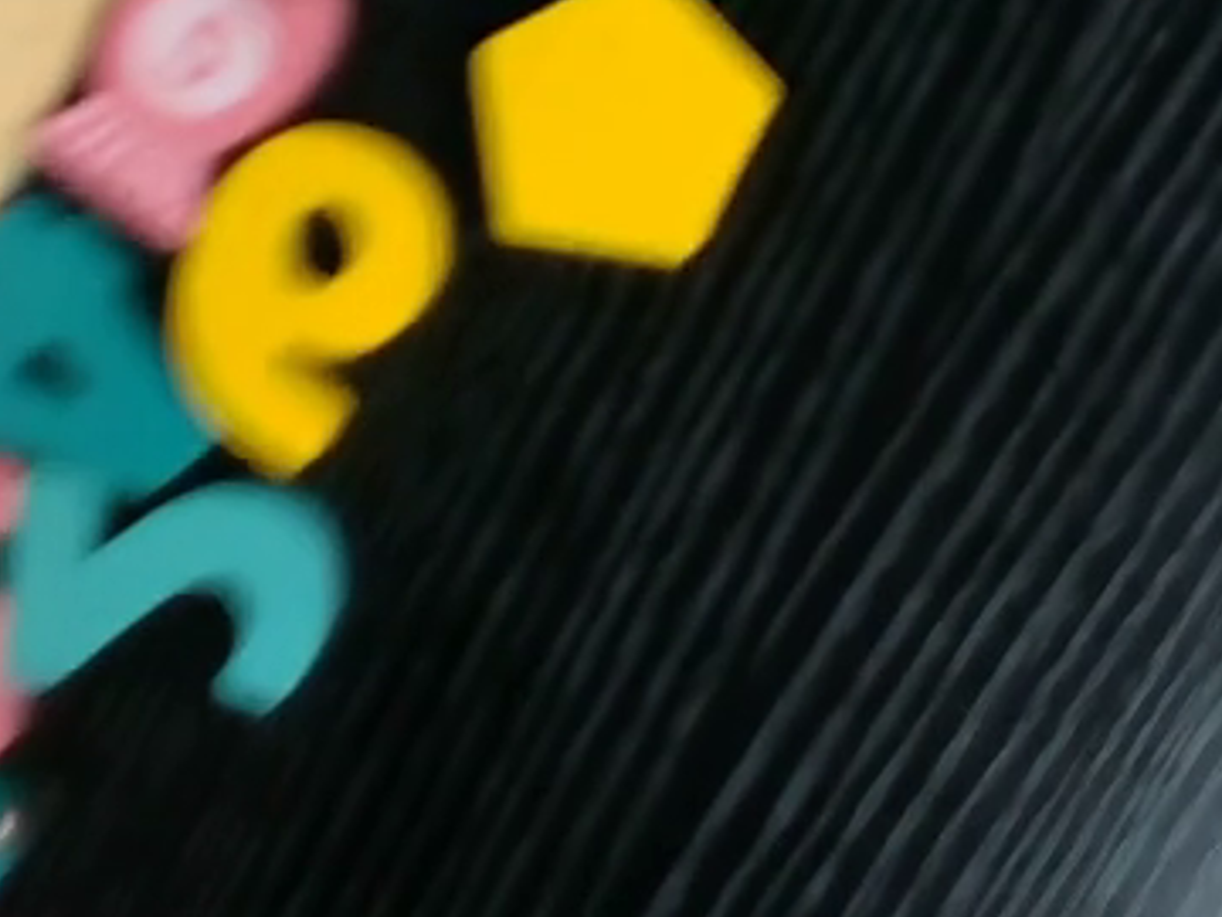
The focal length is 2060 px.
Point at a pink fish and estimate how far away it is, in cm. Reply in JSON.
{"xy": [191, 59], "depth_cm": 24.6}
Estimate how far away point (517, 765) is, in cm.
25.8
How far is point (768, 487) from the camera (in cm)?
25.8
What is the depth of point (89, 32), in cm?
25.0
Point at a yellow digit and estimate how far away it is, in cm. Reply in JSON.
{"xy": [303, 286], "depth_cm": 25.0}
